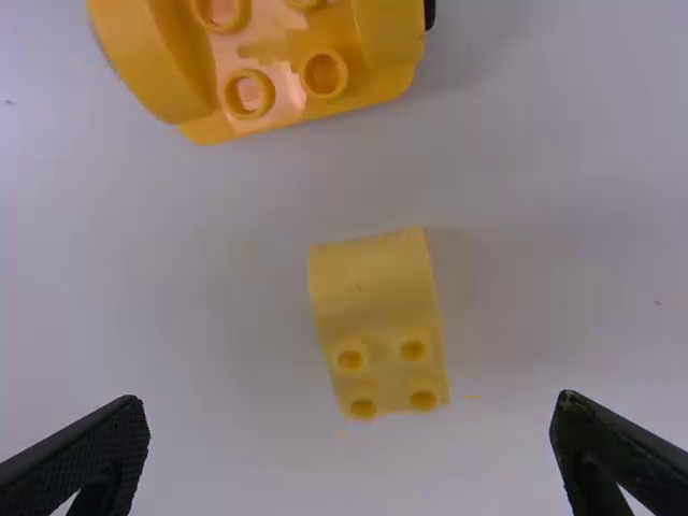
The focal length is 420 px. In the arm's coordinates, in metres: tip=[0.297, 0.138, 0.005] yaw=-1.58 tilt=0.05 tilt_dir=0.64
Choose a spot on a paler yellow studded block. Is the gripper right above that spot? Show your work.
Paler yellow studded block: pixel (371, 285)
Going straight down, the gripper lands at: (350, 368)
Offset right in the picture ≈ 0.005 m
Offset up in the picture ≈ 0.022 m
Picture right, in the arm's axes = (cos(yaw), sin(yaw)) = (cos(-1.58), sin(-1.58)) = (-0.009, -1.000)
Picture up, in the arm's axes = (-sin(yaw), cos(yaw)) = (1.000, -0.009)
Move = offset right × picture right + offset up × picture up = 0.005 × (-0.009, -1.000) + 0.022 × (1.000, -0.009) = (0.022, -0.005) m
New position = tip + move = (0.297, 0.138) + (0.022, -0.005) = (0.319, 0.133) m
Length of the move = √(0.022² + (-0.005)²) = 0.023 m
Lined up (within 0.02 m)? 0.023 ≥ 0.02, so no
